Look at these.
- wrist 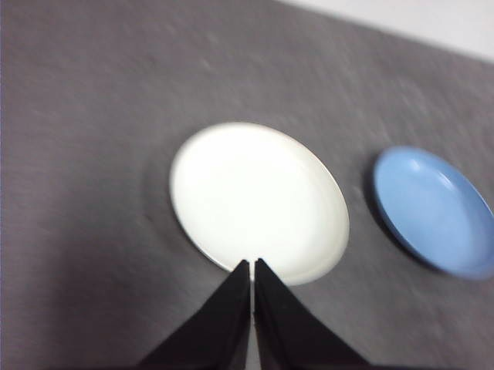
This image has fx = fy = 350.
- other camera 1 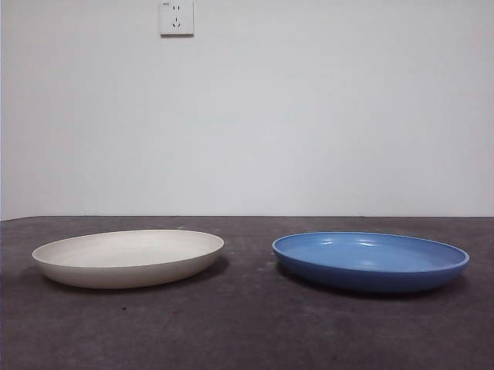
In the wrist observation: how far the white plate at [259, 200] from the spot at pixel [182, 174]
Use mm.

94 mm

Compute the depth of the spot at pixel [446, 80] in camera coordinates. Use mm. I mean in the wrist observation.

The spot at pixel [446, 80] sits about 780 mm away.

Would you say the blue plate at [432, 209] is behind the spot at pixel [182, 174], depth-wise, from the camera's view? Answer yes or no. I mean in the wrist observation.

yes

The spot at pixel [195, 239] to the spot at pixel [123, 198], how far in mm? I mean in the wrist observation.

It comes to 84 mm.

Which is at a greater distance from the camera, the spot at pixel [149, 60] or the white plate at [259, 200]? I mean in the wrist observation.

That's the spot at pixel [149, 60].

